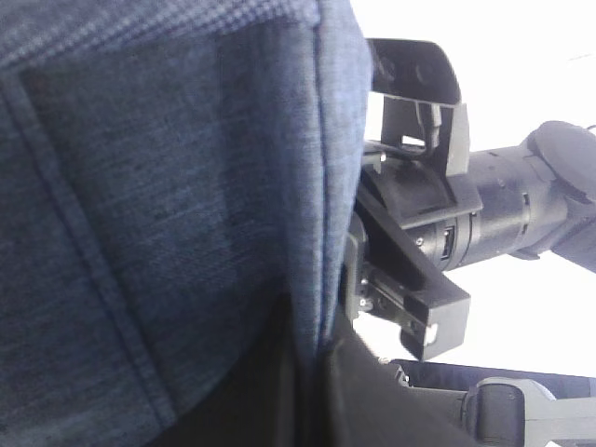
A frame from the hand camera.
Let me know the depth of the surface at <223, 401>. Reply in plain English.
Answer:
From where the picture was taken, the surface at <223, 401> is about 7.2 cm away.
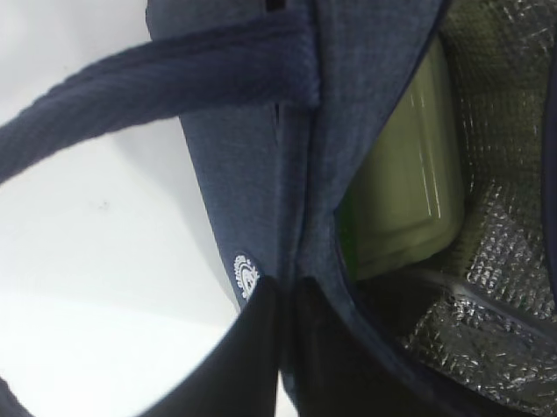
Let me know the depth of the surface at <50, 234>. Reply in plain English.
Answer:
From where the picture was taken, the surface at <50, 234> is about 25.4 cm away.
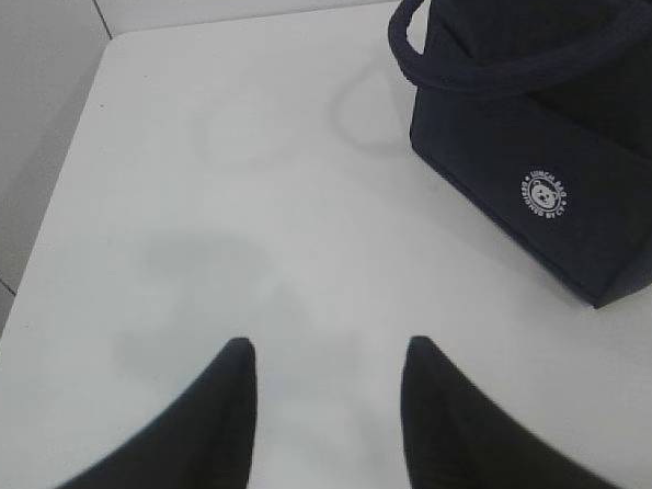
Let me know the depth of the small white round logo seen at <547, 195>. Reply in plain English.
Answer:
From where the picture was taken, the small white round logo seen at <547, 195> is about 35.7 cm away.
